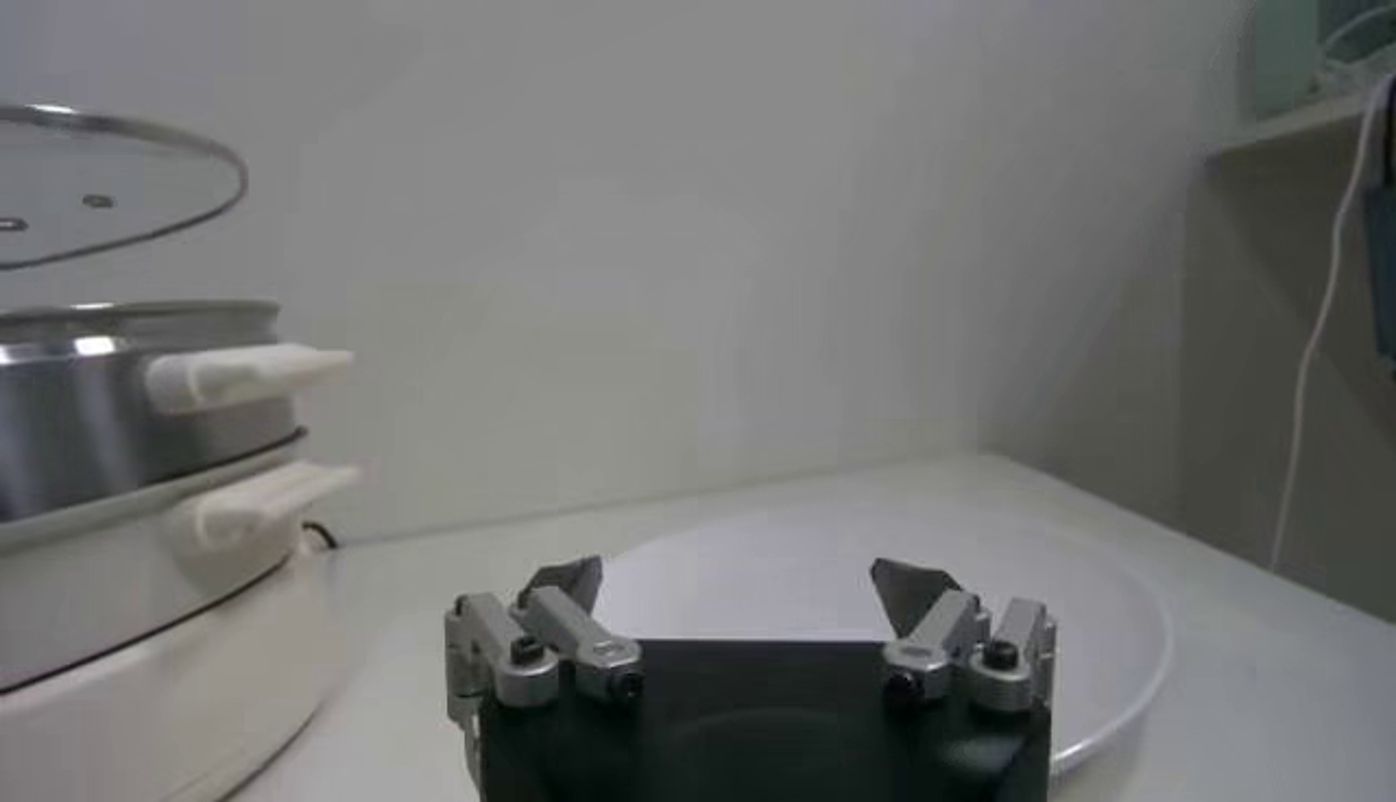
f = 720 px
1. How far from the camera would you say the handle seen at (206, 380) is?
288 mm
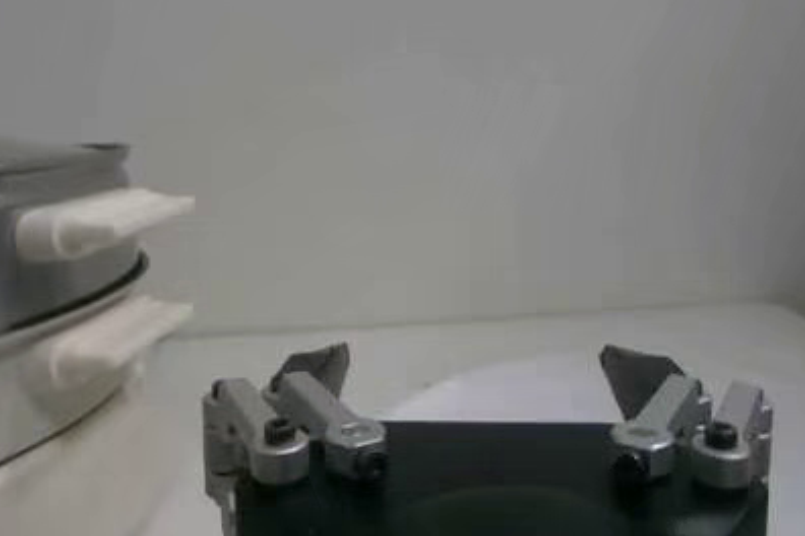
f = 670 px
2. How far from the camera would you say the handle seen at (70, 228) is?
293 mm
